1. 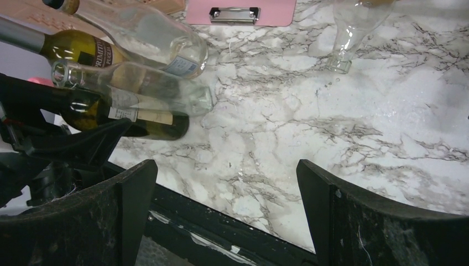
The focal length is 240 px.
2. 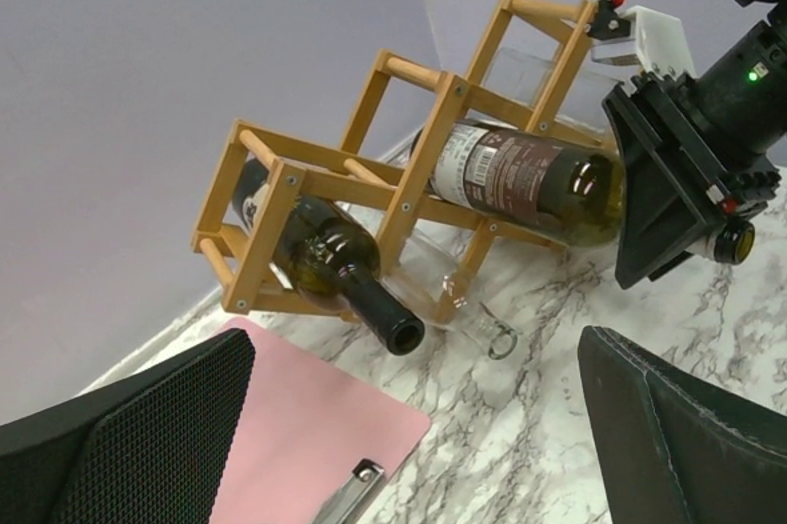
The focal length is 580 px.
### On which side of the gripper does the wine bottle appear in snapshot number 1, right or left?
Left

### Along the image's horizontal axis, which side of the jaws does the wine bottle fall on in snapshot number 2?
Right

